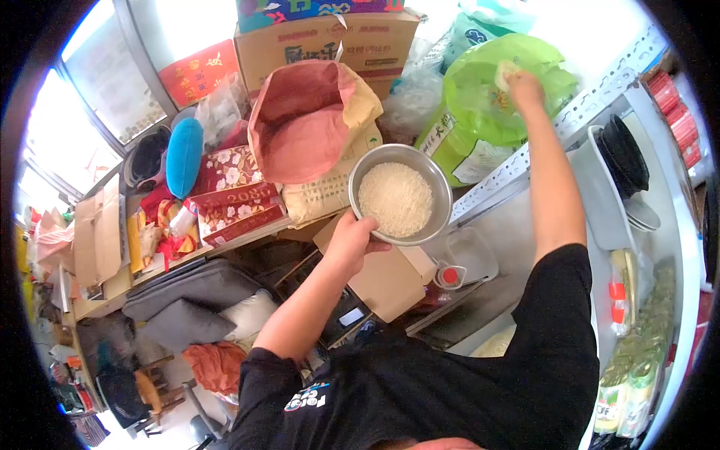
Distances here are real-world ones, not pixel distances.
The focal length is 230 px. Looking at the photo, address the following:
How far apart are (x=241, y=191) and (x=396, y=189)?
388 millimetres

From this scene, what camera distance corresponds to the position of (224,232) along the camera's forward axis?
1.811 feet

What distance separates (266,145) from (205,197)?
242 millimetres

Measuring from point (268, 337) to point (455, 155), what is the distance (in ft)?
2.230

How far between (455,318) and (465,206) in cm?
47.3

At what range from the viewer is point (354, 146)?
0.595 m

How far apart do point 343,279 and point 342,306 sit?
0.632 meters

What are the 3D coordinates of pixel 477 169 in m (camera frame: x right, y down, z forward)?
(0.311, -0.173, 0.585)

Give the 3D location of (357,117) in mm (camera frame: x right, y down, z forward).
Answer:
(-21, -243, 451)

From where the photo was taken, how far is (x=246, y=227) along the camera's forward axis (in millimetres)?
593

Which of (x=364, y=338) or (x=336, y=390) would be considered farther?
(x=364, y=338)

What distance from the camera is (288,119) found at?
0.508 metres

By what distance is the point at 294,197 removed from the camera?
59.6 centimetres

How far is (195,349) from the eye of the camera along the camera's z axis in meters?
0.677

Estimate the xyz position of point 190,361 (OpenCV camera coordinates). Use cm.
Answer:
(-78.3, 57.8, 67.3)

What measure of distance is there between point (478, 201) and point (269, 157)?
585 millimetres

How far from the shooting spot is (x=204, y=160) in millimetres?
513

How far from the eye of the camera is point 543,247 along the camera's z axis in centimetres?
26.0

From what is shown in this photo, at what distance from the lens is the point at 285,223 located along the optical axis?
2.128 ft
